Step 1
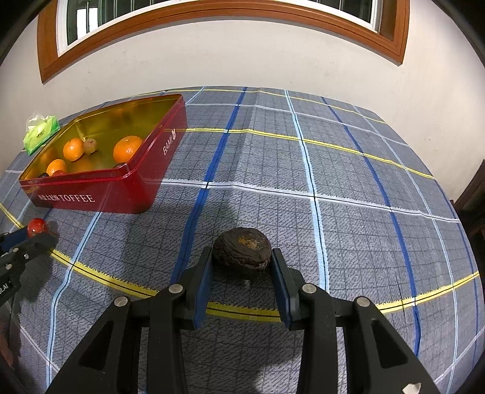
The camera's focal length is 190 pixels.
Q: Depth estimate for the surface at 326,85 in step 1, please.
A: 48cm.
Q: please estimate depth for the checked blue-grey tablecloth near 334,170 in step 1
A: 20cm.
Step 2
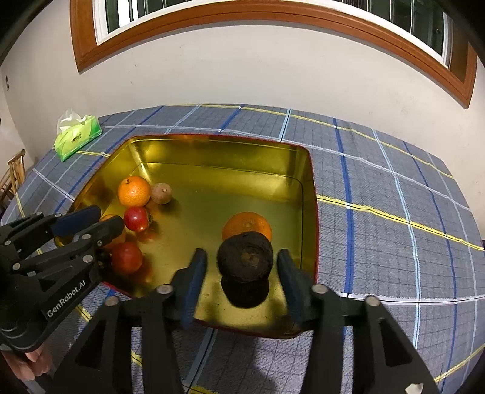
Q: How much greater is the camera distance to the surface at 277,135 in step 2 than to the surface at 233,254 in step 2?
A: 19cm.
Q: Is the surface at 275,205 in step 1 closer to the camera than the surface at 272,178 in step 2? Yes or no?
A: Yes.
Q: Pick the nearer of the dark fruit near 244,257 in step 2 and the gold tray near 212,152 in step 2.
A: The dark fruit.
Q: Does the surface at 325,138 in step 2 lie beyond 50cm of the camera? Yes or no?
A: No.
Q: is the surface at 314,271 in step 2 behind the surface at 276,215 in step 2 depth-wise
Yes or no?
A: No.
